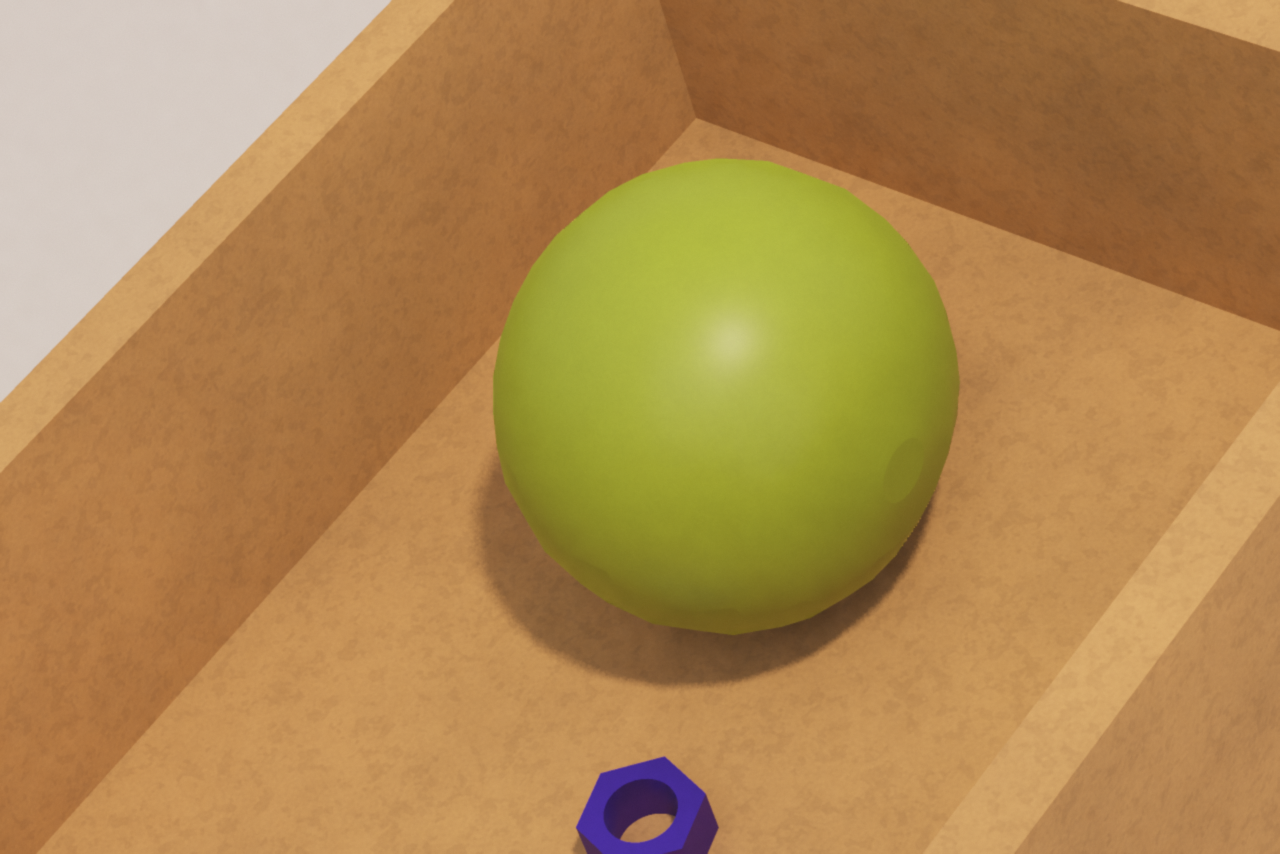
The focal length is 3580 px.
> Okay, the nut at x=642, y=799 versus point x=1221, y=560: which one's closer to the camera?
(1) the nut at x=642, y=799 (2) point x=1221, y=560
2
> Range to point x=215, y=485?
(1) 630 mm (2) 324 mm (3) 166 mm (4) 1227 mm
1
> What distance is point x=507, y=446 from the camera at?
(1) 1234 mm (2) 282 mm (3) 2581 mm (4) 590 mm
4
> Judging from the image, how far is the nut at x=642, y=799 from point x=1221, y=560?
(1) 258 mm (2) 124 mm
2
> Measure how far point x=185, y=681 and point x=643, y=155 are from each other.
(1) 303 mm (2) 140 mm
2
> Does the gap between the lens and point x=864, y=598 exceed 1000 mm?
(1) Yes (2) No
2
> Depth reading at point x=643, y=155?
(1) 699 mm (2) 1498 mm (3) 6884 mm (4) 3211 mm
1
